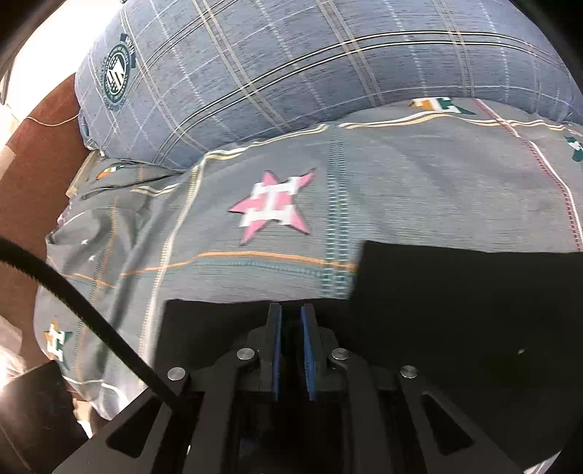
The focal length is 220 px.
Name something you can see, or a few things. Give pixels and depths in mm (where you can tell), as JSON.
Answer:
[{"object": "pants", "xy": [455, 310], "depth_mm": 106}, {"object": "black cable", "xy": [73, 291]}, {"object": "blue plaid pillow", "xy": [291, 73], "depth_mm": 230}]

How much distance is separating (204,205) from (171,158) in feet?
0.66

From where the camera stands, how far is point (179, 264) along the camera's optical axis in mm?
250

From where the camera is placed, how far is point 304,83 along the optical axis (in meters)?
0.24

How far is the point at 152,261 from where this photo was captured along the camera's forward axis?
287mm

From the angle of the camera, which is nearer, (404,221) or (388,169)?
(404,221)

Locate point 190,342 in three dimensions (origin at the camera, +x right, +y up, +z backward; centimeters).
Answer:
(-7.2, -6.9, -14.6)

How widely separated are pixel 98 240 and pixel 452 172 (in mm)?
524

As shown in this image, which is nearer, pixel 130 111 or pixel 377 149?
pixel 377 149

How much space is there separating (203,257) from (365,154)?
20.0 centimetres

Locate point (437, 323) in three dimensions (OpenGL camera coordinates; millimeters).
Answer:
(91, -44, -107)

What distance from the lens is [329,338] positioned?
9.1 centimetres

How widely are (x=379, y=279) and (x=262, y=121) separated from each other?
0.942 feet

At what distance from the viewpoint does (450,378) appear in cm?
8.7

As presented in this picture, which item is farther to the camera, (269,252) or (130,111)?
(130,111)

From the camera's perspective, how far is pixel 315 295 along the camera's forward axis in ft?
0.51

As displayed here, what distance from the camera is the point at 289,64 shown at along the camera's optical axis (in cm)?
22.0

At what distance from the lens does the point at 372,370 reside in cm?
7.0
